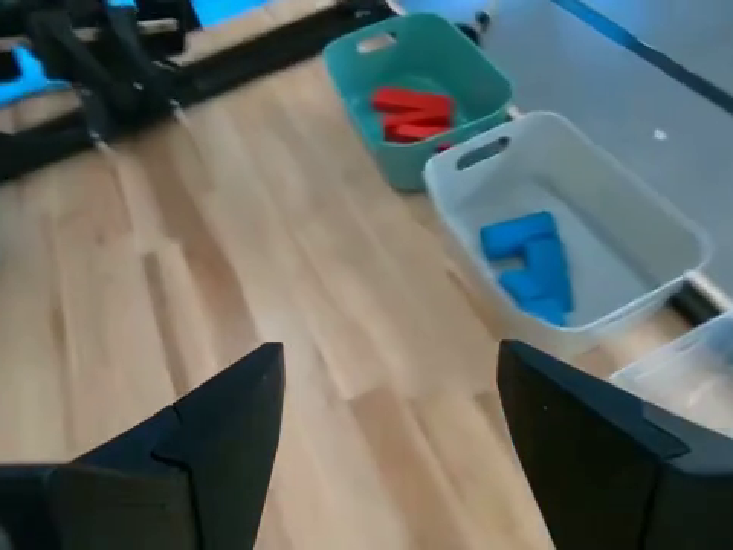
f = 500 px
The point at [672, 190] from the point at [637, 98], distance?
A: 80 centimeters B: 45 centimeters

B

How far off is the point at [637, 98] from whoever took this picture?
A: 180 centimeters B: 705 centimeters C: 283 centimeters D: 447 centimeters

A

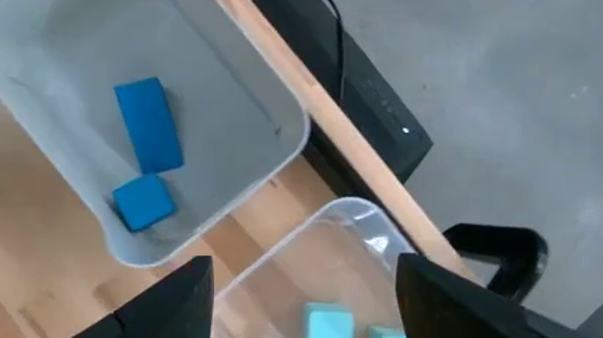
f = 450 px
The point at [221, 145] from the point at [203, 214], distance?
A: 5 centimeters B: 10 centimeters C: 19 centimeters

A

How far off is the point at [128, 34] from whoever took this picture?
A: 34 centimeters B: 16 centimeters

A

